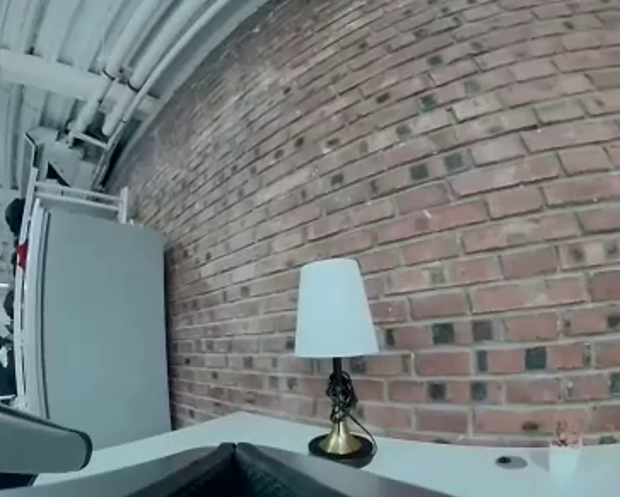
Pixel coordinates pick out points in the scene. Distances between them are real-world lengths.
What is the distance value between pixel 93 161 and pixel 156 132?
904 millimetres

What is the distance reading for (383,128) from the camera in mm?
679

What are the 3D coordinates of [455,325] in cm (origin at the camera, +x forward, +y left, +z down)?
(50.2, -29.9, 13.8)

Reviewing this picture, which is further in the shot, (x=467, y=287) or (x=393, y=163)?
(x=393, y=163)

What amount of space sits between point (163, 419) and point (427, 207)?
1.16 m

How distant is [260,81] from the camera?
98.4cm

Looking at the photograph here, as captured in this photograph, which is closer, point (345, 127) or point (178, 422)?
point (345, 127)

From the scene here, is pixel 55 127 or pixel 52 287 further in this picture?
pixel 55 127

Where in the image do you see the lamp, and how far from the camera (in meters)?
(335, 339), 0.426 meters

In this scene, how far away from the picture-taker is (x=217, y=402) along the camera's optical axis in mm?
772

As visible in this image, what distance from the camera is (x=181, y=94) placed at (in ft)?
4.56

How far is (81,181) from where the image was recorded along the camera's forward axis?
6.115 feet

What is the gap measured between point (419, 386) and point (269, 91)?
3.415ft

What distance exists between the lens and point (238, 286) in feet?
2.72

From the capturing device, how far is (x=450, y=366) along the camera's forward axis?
1.584 ft

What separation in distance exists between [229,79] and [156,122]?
2.637 feet

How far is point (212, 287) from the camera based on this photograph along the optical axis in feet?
2.95

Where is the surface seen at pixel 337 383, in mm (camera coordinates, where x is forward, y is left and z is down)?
(451, -62, 248)
